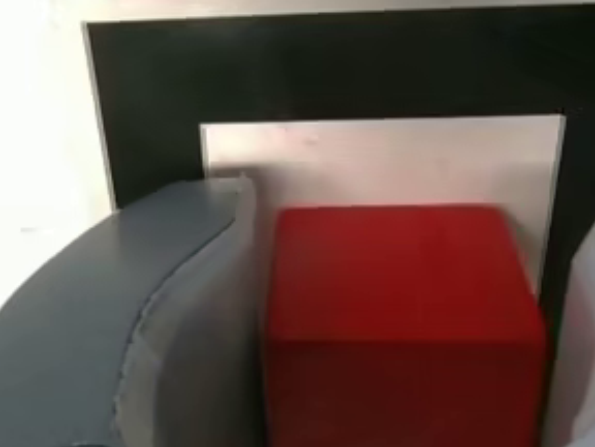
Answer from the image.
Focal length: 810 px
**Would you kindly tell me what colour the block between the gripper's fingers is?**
It is red.

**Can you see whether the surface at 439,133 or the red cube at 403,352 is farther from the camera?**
the surface at 439,133

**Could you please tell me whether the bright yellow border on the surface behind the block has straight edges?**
The border has straight edges, but it is black rather than yellow.

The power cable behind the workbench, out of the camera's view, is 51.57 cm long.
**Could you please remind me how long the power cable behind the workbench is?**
The power cable is 51.57 cm long.

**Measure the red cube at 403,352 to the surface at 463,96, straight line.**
about 4.8 cm

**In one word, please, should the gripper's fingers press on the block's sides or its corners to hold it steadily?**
Sides

